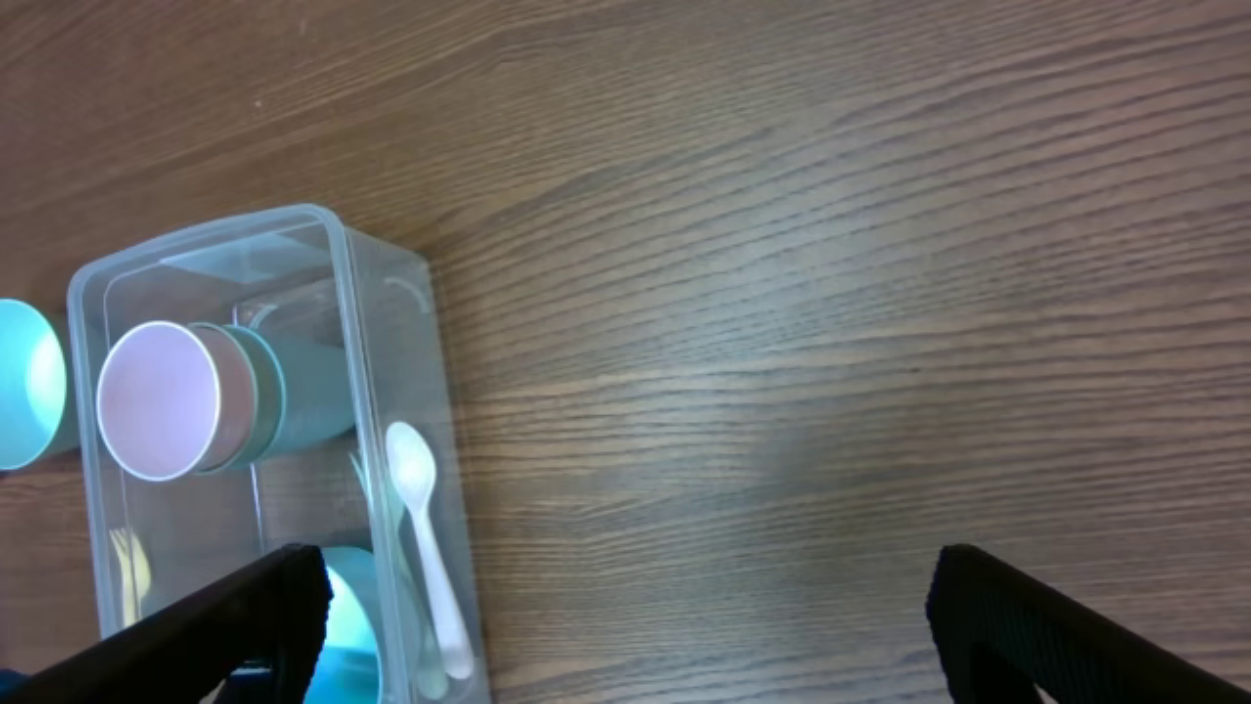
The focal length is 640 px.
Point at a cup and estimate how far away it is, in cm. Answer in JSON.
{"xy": [176, 392], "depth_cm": 29.6}
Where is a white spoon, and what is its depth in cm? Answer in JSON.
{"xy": [411, 458], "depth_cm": 38.6}
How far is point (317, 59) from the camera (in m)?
0.430
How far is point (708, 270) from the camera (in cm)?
35.4
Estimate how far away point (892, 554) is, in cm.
32.5
